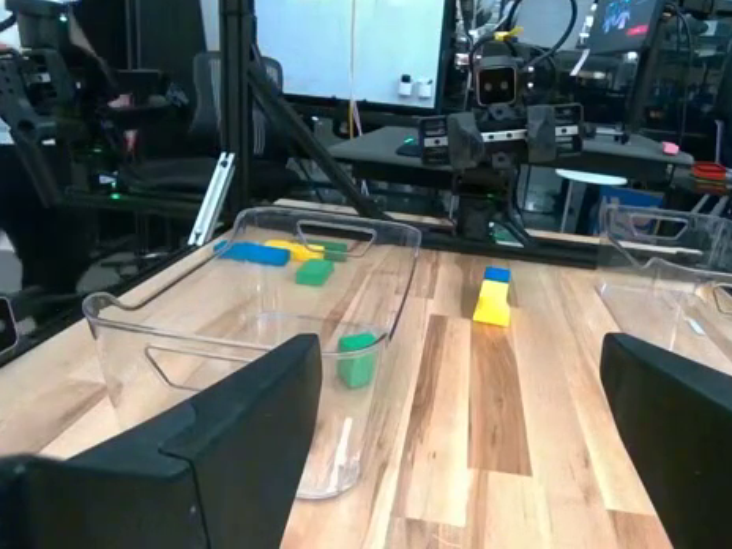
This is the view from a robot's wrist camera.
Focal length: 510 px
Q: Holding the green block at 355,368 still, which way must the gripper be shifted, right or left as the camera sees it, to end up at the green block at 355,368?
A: Left.
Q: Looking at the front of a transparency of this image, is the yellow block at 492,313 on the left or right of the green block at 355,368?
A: Right.
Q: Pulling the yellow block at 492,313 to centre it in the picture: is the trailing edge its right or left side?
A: Right.
